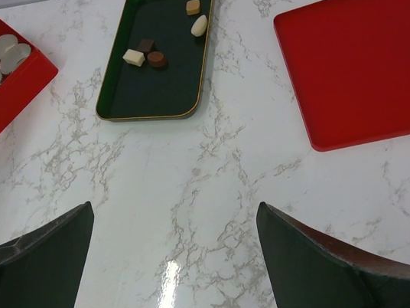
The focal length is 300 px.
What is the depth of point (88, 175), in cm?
48.7
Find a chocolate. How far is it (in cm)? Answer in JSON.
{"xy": [157, 59], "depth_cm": 50.9}
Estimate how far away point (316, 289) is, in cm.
8.7
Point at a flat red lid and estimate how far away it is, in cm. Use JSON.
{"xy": [361, 63], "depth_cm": 41.0}
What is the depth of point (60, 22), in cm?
67.6
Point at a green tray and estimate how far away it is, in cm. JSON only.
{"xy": [154, 92], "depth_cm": 50.5}
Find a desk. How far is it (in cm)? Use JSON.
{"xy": [162, 176], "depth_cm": 44.2}
